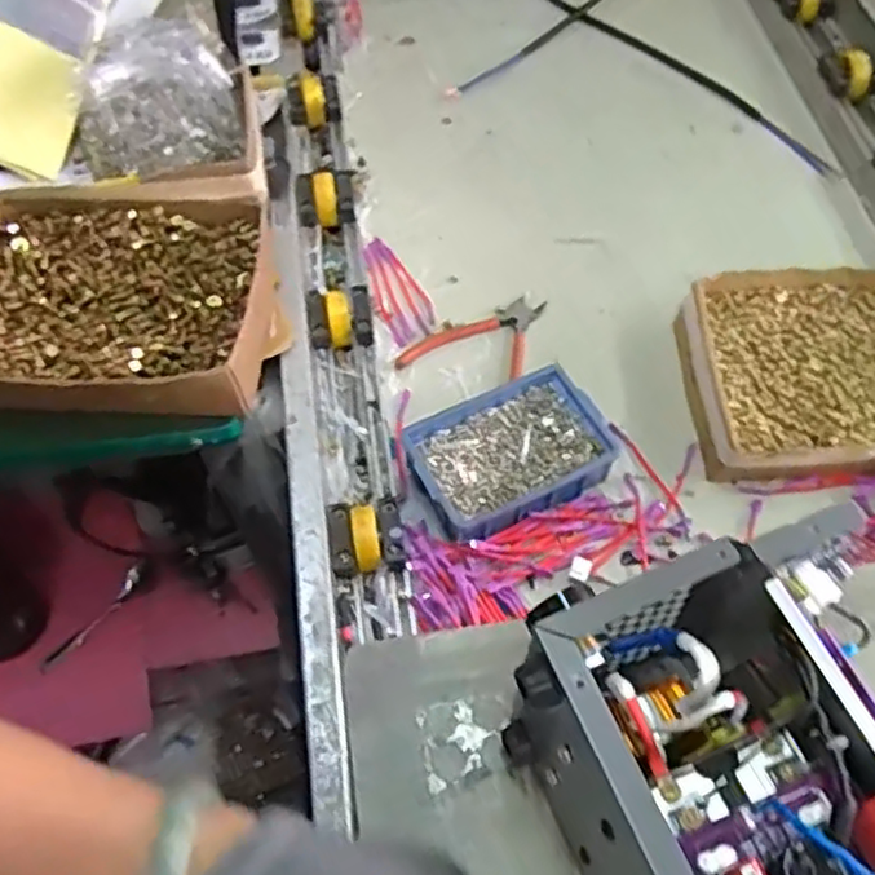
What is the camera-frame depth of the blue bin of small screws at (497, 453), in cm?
67.0
